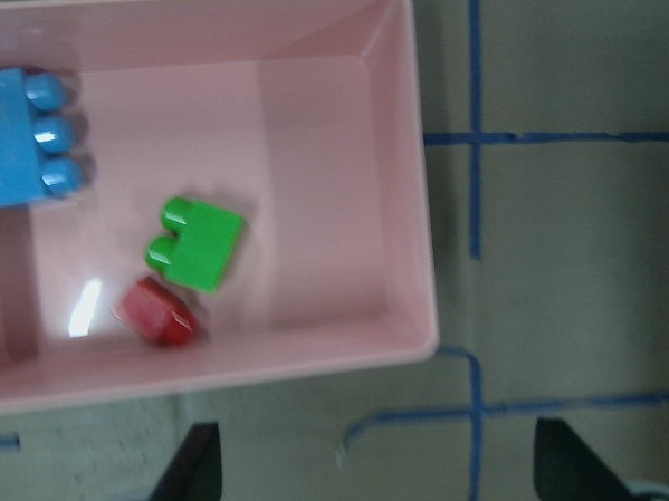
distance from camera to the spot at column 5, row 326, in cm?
40.1 cm.

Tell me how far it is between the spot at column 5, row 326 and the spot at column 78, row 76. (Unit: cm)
Close to 20.2 cm.

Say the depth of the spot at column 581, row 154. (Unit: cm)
Its depth is about 45.0 cm.

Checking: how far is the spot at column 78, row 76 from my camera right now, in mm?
The spot at column 78, row 76 sits about 401 mm away.

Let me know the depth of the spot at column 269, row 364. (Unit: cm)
33.6 cm, roughly.

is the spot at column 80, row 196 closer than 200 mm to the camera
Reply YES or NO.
NO.

